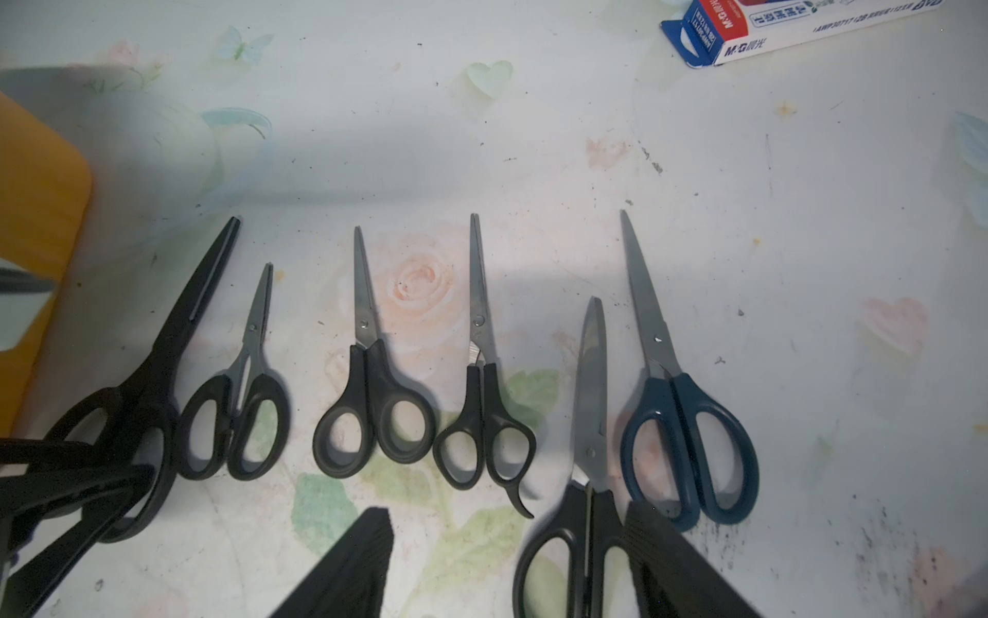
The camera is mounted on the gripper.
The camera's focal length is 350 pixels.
<question>If I want the jaws centered on the box at (725,31) vertically in the wrist view, how far up or down do I go? (Unit: cm)</question>
<answer>up by 14.7</answer>
<question>In this picture, how far from the camera is the box at (725,31)? (Unit: cm) Number only.</question>
<answer>24.4</answer>
<question>lateral delta fingertips to the box at (725,31)
(Unit: cm)</question>
<answer>right by 15.9</answer>
